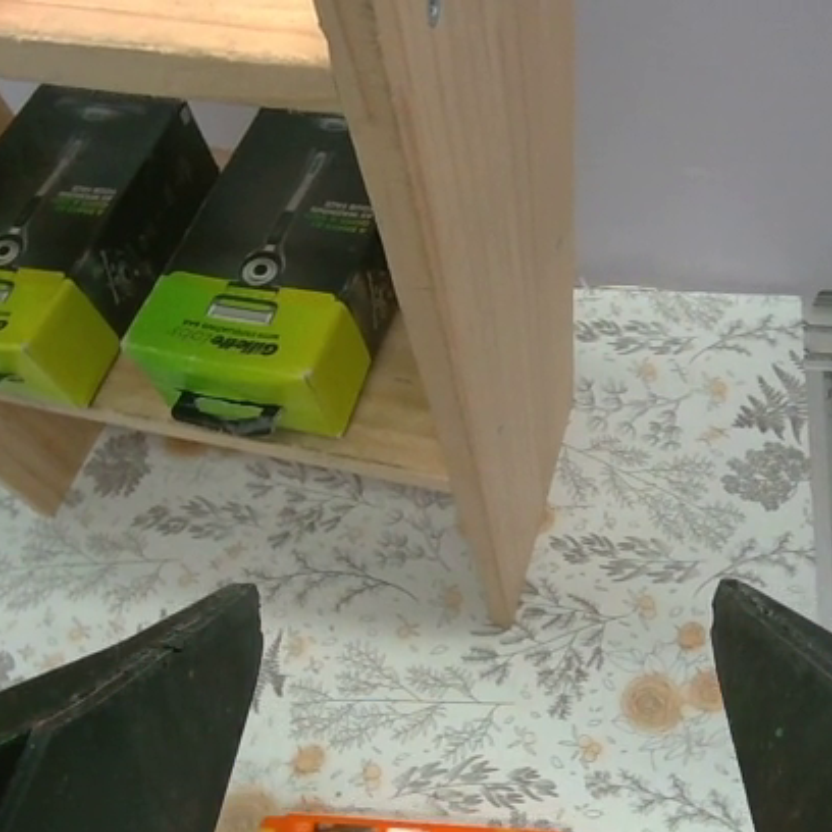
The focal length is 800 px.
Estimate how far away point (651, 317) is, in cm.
68.5
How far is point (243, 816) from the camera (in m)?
0.526
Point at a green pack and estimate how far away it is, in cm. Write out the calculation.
Location: (255, 337)
Edge pixels: (189, 227), (379, 340)
Apparent size = √((379 - 189)² + (340 - 227)²) = 221 px
Real size ≈ 11.1 cm
Depth = focal length × real size / apparent size = 800 × 11.1 / 221 = 40.2 cm
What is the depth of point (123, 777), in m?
0.093
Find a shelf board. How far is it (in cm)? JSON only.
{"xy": [255, 52], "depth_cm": 20.1}
